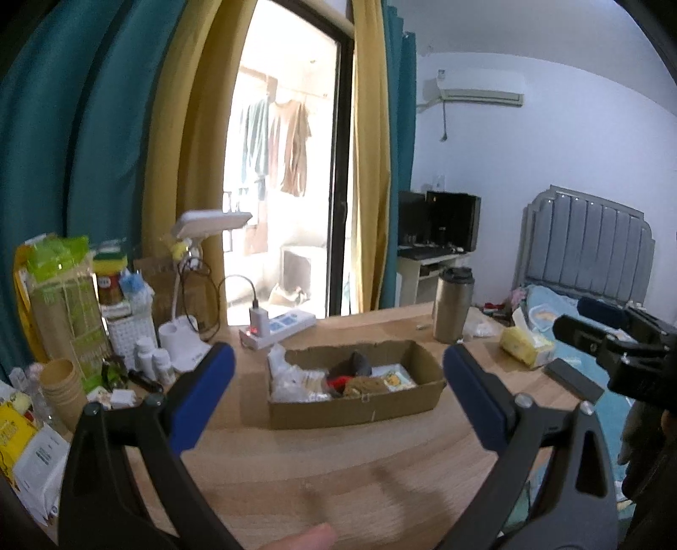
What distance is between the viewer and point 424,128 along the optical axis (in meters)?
2.077

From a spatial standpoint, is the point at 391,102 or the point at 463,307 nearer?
the point at 463,307

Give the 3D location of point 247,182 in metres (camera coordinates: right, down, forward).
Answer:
(-0.603, -0.620, 1.613)

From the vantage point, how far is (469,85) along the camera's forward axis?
1.641 m

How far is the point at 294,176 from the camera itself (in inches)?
68.78

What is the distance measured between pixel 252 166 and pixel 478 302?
2.193 m

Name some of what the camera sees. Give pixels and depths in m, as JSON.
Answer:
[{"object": "shallow cardboard box", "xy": [355, 413], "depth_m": 0.321}]

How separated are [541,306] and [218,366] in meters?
1.761

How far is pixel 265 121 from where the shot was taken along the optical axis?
4.822ft

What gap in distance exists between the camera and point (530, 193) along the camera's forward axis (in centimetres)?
167.6

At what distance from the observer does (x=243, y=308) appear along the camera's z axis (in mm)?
2490

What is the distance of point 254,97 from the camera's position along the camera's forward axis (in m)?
1.505

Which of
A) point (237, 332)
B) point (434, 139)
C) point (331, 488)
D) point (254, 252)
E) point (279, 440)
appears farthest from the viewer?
point (254, 252)

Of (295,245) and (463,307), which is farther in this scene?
(295,245)

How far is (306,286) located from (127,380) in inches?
90.73

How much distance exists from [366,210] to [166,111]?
0.909m

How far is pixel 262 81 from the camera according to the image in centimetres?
151.1

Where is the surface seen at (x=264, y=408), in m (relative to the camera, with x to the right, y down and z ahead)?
(-0.113, 0.212, 0.357)
